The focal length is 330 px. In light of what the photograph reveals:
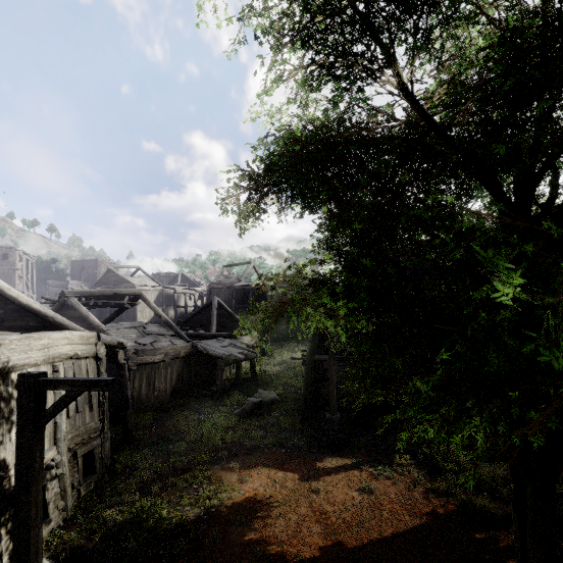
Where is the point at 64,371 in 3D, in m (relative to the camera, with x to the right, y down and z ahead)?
(-6.26, 2.62, 9.11)

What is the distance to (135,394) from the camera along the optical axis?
53.0ft

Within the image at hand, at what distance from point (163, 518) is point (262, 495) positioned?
287cm

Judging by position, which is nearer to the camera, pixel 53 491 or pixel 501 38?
pixel 501 38

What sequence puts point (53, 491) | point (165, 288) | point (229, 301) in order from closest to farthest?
point (53, 491) < point (229, 301) < point (165, 288)

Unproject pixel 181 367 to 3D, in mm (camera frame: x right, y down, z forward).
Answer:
(-6161, 5306, 19480)

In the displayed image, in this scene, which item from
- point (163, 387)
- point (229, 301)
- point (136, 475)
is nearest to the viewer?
point (136, 475)

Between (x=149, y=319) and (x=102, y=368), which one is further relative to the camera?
(x=149, y=319)

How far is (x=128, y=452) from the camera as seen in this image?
11.5 meters

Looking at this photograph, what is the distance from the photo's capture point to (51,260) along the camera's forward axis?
58.7m

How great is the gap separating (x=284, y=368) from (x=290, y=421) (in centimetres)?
1134

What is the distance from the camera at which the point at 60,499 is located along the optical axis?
8.36m

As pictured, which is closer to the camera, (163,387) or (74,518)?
(74,518)

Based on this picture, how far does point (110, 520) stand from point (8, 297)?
26.0ft

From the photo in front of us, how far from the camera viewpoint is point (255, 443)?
1306 centimetres

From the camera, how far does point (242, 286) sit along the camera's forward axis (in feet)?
143

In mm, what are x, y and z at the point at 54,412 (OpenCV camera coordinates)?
(-3669, 2125, 5057)

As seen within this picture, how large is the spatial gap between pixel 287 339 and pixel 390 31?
34.0 metres

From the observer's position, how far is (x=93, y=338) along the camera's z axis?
10733 millimetres

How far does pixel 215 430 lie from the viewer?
44.6ft

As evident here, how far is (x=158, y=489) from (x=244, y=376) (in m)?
14.6

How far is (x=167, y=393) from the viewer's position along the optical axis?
1826 centimetres

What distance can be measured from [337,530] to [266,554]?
6.43 feet
